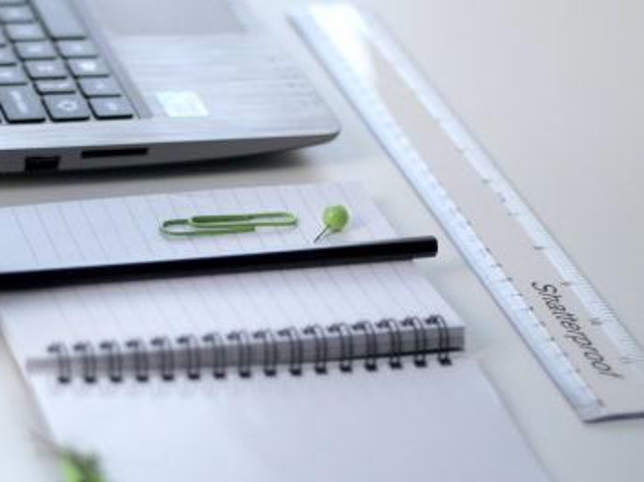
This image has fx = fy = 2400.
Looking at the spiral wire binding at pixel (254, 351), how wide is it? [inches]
0.5 inches

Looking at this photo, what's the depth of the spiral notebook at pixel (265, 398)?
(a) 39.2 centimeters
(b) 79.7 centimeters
(b)

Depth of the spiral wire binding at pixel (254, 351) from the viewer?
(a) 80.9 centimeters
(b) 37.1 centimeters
(a)

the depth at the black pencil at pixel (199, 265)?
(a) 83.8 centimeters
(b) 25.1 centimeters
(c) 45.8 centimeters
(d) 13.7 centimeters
(a)

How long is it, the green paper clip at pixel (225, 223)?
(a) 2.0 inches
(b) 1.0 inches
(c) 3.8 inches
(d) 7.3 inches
(a)

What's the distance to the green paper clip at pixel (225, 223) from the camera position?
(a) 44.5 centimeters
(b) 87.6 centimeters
(b)

